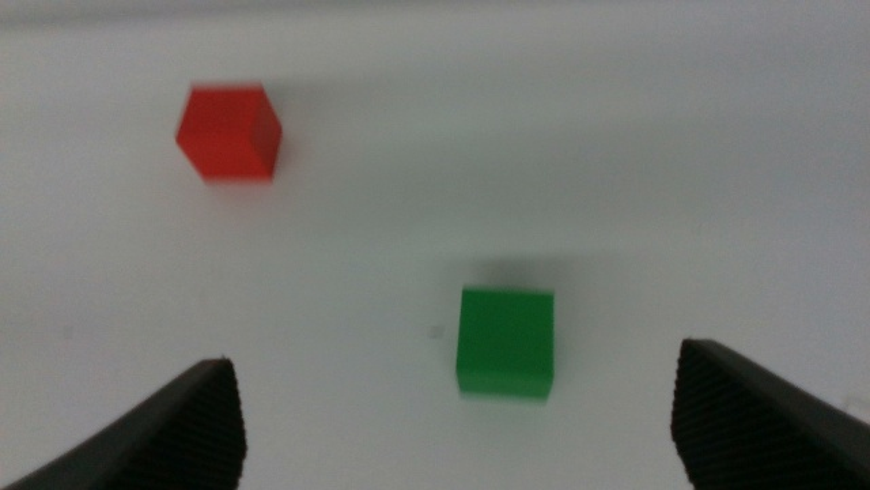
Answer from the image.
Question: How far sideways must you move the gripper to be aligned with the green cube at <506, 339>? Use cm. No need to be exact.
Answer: Best guess: 3 cm to the right.

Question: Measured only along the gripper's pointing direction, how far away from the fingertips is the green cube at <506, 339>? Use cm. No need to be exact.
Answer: The green cube at <506, 339> is 17 cm ahead.

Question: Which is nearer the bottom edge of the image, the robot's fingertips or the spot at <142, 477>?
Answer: The spot at <142, 477> is closer to the bottom edge than the robot's fingertips.

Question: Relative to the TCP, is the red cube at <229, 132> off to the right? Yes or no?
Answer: no

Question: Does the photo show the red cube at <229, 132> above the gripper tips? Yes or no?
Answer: Yes.

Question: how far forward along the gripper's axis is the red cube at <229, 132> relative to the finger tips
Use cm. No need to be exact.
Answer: Something like 29 cm.

